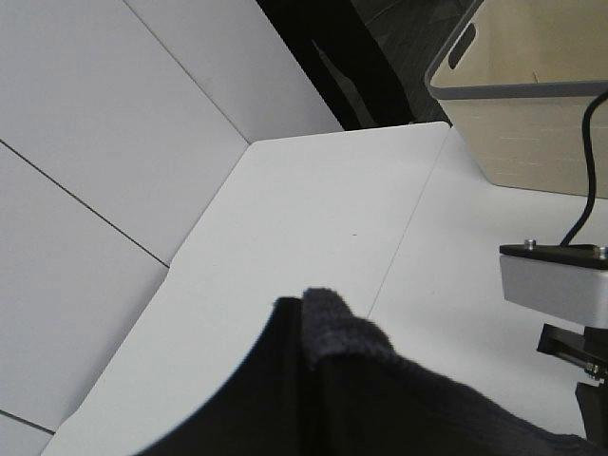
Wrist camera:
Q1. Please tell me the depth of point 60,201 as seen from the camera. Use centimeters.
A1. Around 93 centimeters

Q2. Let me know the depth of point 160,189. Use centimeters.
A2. Around 109 centimeters

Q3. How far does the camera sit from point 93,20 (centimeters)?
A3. Around 97 centimeters

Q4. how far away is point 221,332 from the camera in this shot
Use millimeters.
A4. Around 871 millimeters

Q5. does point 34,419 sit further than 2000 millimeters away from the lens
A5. No

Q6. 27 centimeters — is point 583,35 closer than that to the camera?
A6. No

